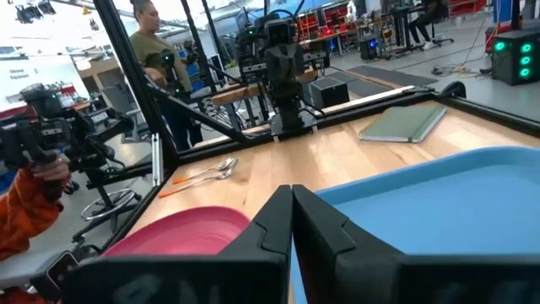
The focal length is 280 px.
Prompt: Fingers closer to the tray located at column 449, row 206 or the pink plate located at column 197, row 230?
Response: the tray

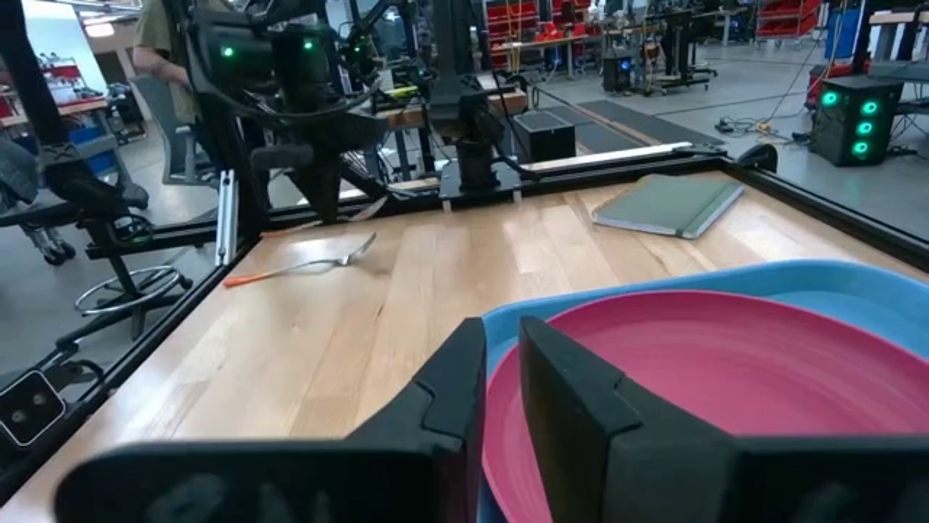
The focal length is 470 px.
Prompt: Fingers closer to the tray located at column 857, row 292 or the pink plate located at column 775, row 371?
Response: the pink plate

